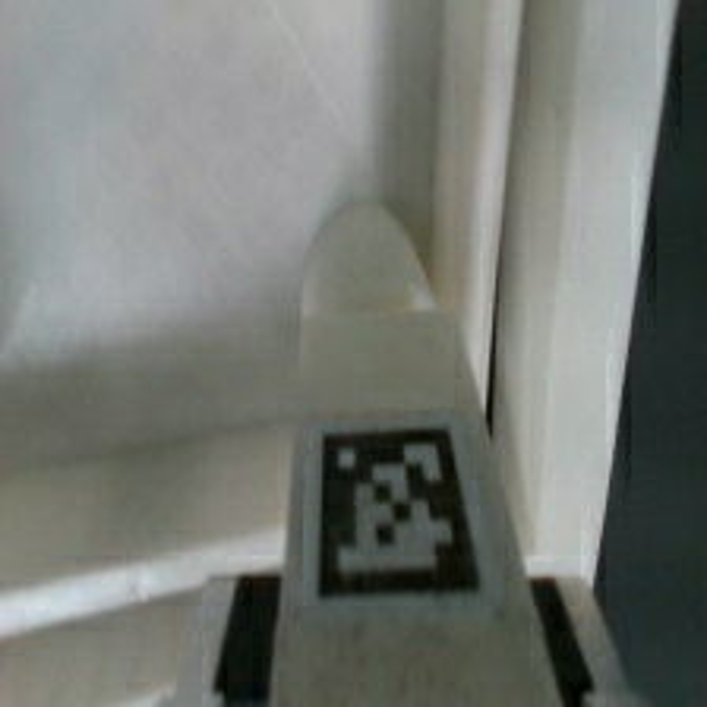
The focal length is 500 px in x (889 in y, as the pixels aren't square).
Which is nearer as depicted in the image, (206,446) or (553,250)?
(553,250)

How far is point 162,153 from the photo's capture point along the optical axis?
11.6cm

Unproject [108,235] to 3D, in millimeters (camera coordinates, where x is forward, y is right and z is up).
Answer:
(119, -60, 15)

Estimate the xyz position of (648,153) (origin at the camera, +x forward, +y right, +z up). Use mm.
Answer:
(107, 62, 23)

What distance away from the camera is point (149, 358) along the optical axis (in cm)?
13.0

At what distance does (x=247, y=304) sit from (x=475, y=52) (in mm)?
66

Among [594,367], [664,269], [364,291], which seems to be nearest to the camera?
[364,291]

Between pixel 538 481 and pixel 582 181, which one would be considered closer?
pixel 582 181

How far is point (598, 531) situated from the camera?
0.139 meters

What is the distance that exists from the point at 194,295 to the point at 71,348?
31 millimetres

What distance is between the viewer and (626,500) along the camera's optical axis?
180mm

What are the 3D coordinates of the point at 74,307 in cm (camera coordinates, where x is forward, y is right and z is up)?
(12.3, -7.0, 0.6)

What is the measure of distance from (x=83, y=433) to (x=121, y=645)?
0.110 feet

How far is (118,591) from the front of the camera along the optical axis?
0.398ft

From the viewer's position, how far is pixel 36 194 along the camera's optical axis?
0.114 metres

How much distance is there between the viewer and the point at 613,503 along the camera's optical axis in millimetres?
179

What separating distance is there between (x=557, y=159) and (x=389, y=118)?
0.039 metres

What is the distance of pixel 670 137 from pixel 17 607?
0.181 metres

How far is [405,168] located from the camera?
12.7 cm

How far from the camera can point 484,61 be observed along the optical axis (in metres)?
0.110

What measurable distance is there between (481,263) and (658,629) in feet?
0.481

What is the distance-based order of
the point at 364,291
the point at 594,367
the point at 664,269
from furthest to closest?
the point at 664,269 → the point at 594,367 → the point at 364,291

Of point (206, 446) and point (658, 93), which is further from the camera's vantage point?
point (206, 446)
